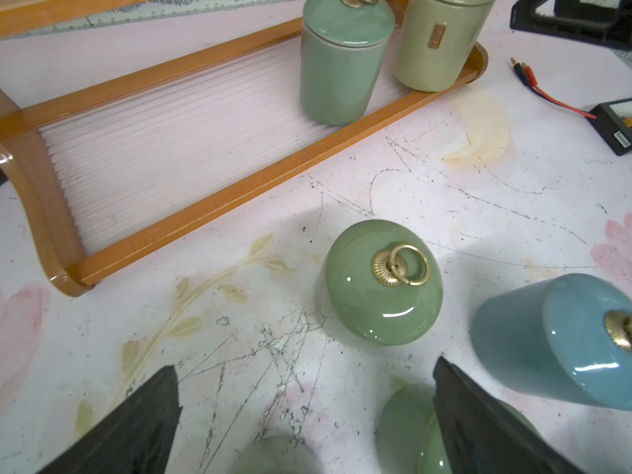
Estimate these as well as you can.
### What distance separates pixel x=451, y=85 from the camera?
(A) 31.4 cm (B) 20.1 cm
(A)

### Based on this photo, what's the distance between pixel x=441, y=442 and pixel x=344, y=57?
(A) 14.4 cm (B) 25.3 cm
(B)

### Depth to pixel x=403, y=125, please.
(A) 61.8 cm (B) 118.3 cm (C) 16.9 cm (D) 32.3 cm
(D)

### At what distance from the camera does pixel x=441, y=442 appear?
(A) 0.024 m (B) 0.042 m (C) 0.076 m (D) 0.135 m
(D)

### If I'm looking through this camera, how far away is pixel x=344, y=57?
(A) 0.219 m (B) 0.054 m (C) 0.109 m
(A)

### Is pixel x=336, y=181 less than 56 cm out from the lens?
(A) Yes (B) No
(A)

